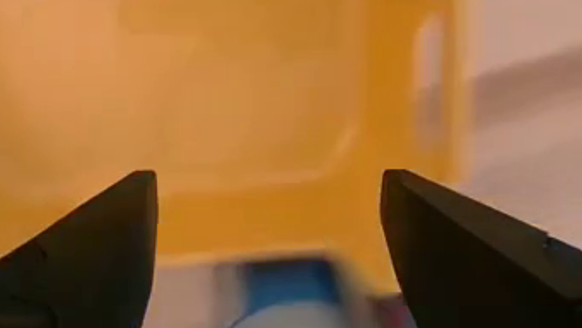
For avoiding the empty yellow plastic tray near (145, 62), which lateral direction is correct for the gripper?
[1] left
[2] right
2

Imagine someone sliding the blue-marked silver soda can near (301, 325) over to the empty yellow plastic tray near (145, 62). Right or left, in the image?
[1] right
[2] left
2

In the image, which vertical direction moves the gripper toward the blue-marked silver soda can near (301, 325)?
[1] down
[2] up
1

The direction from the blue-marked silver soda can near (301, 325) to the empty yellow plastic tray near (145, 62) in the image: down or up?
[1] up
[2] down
1

